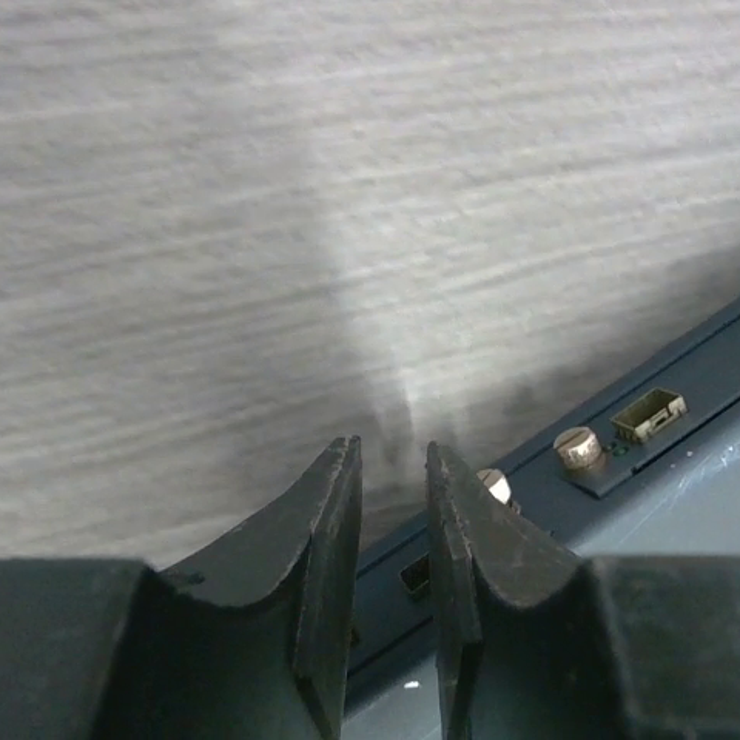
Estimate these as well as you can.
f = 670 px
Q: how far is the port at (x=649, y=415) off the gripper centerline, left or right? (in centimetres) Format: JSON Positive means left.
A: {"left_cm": -6.1}
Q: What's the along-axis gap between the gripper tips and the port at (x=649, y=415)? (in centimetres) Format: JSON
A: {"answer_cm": 1.1}
